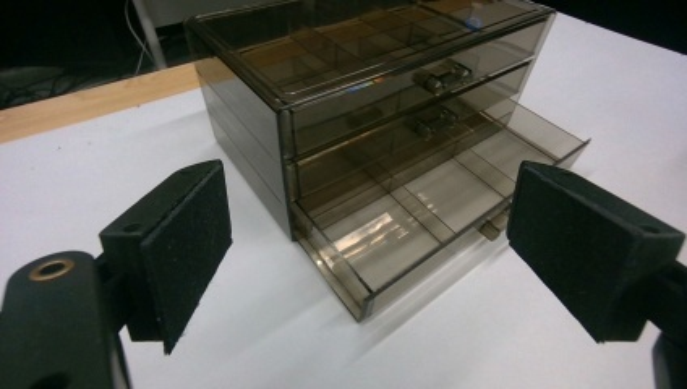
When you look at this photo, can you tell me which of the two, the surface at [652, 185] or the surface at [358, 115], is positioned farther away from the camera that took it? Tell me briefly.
the surface at [652, 185]
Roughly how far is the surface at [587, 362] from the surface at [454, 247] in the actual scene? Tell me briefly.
~0.091m
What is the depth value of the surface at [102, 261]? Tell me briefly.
It's about 0.066m away.
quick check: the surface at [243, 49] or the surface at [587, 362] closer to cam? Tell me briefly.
the surface at [587, 362]
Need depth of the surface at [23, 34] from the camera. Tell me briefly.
I'd estimate 1.469m.
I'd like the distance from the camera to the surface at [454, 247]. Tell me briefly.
That's 0.218m.
